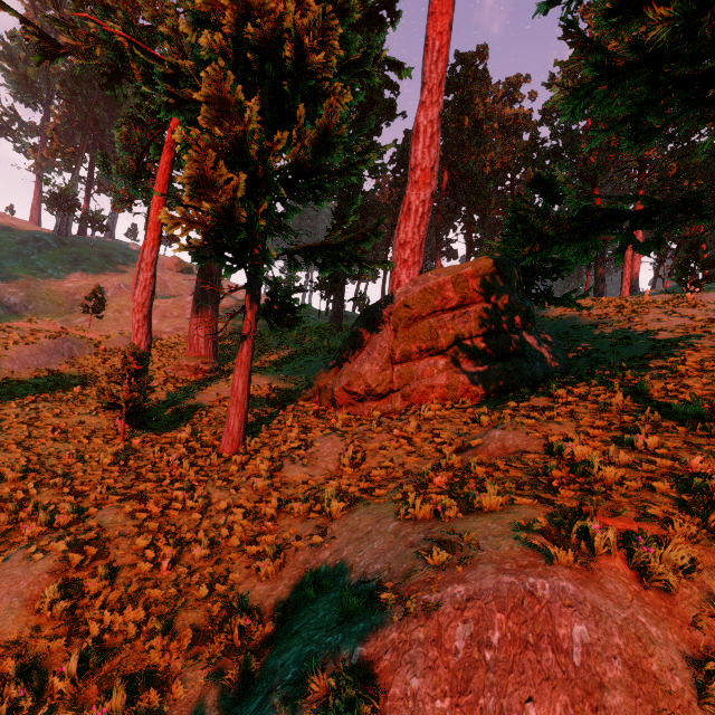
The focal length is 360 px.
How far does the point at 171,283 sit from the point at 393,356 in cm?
6386

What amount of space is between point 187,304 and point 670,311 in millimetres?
49241

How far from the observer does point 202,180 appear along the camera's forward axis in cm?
903

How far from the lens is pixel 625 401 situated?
9.16 m

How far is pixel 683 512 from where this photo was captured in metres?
4.37

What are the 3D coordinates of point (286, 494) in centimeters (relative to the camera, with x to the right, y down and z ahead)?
(-163, 314, 820)

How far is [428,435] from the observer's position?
10438 millimetres

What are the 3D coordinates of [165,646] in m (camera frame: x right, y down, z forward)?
(-2.64, 3.98, 4.93)

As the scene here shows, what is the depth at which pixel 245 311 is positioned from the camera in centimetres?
1188

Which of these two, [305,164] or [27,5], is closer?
[305,164]

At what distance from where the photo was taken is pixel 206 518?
7.57m

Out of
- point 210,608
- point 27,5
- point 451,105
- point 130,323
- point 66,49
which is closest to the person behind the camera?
point 210,608

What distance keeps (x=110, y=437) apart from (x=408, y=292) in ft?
41.0

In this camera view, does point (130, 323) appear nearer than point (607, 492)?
No

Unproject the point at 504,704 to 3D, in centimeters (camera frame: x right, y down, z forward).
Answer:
(118, 279, 287)

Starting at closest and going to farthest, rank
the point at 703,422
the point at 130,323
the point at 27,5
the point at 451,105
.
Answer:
the point at 703,422, the point at 451,105, the point at 130,323, the point at 27,5

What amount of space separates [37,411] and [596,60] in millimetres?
20057

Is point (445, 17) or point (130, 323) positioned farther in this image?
point (130, 323)

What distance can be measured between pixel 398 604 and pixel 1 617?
650 cm

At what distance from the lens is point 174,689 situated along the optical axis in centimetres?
436

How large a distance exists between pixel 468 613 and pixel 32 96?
119876 mm

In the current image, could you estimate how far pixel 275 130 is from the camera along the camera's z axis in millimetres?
11125

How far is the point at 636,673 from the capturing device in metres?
2.85
